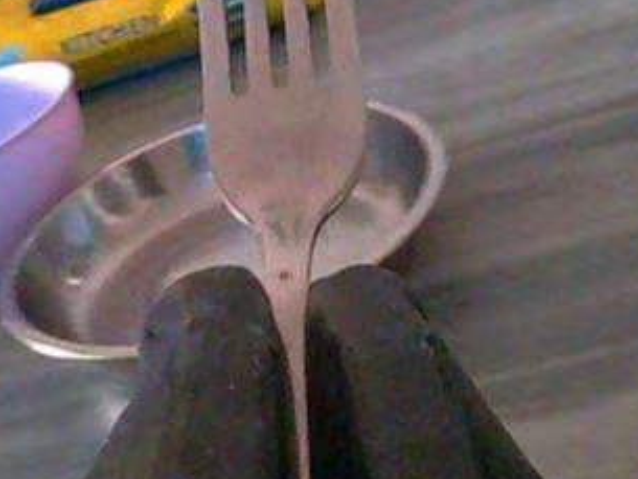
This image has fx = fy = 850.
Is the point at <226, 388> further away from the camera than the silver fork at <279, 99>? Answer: no
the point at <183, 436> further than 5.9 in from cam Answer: no
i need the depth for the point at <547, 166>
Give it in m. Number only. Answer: 0.305
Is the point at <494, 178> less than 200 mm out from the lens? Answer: no
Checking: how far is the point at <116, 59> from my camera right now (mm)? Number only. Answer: 504
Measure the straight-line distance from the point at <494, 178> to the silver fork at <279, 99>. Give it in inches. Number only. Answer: 7.8
